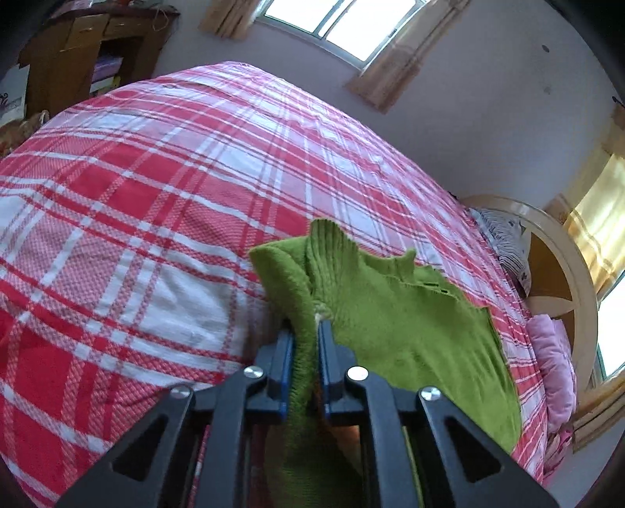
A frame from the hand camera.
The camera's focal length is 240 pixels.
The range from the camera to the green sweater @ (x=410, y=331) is 18.7 cm.
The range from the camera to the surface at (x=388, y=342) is 16.4 cm.
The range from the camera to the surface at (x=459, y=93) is 128.7 cm.
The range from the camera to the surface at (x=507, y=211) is 119.9 cm.
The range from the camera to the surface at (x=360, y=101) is 148.6 cm.
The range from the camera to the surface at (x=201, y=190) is 16.6 cm.
